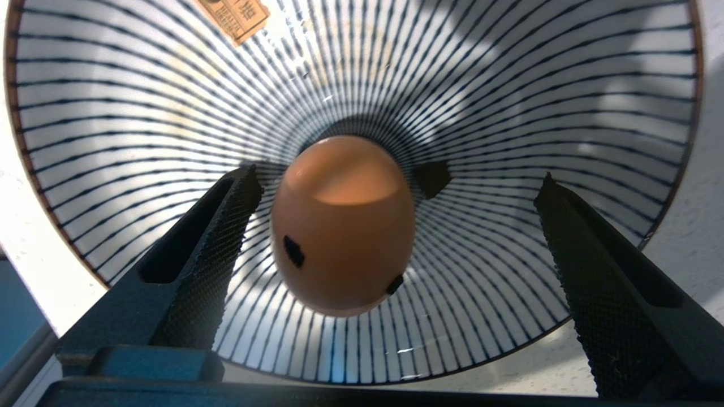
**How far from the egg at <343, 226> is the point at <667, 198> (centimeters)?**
10 centimeters

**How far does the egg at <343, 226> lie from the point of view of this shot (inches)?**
4 inches

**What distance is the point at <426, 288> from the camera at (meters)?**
0.16 meters

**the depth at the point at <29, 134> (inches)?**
4 inches

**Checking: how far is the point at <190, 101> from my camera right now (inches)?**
5 inches

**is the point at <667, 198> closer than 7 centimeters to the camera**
Nope

